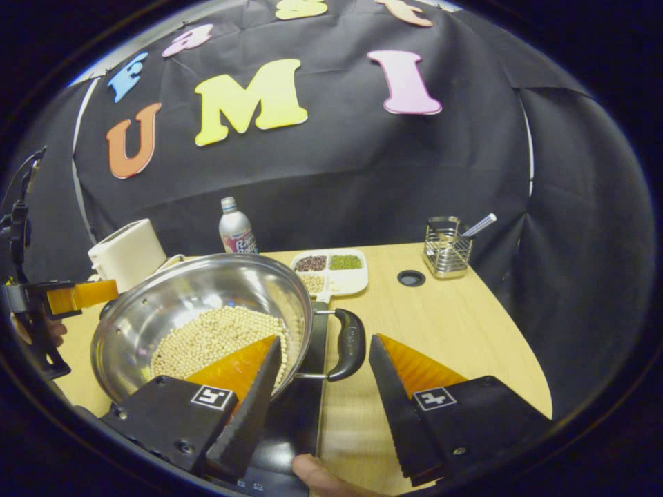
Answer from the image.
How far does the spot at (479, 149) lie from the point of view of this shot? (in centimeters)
49.6
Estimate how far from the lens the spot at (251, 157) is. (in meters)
0.571
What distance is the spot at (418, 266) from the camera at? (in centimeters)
44.1
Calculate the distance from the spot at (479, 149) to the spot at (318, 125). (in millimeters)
488
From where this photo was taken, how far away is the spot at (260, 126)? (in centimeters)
52.9
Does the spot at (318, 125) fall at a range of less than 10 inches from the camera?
No.
